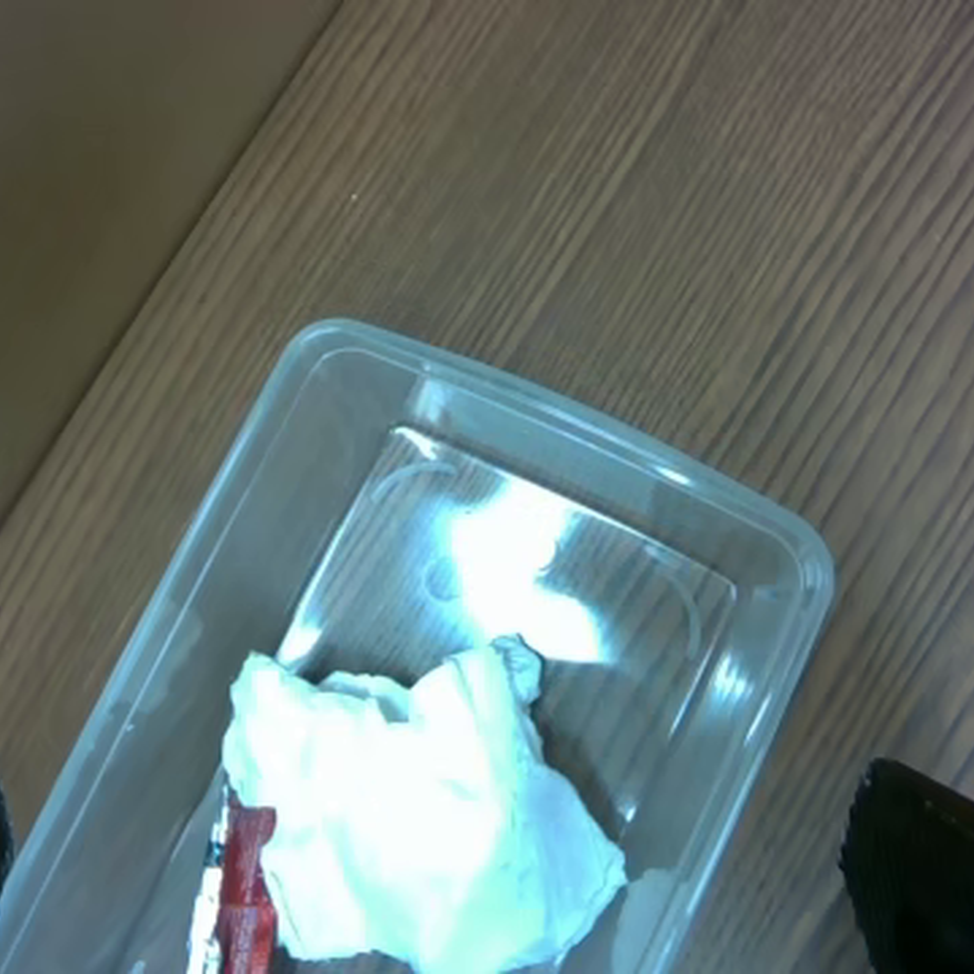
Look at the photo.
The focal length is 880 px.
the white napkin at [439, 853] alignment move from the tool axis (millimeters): right: 5 / down: 180
